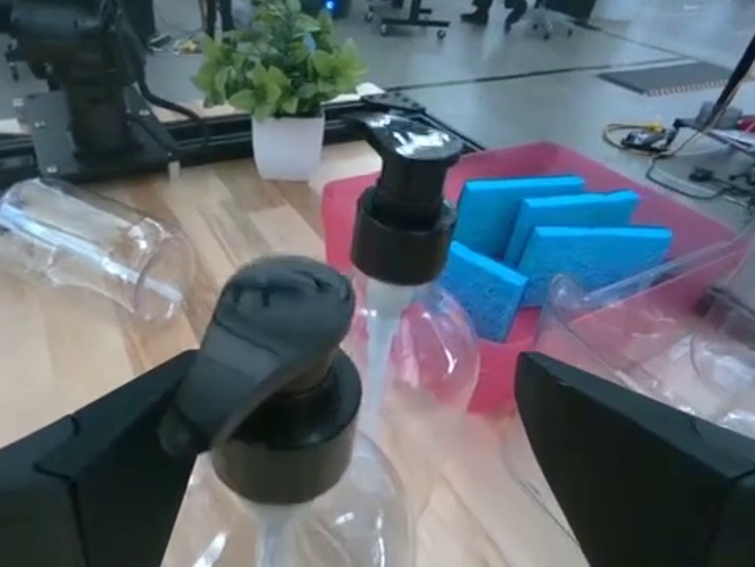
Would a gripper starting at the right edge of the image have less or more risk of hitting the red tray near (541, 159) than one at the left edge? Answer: more
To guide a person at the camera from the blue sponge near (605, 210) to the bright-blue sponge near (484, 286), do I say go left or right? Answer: left
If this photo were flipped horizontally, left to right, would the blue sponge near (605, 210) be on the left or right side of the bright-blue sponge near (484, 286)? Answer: left
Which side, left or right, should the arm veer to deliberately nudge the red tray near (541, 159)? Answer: right
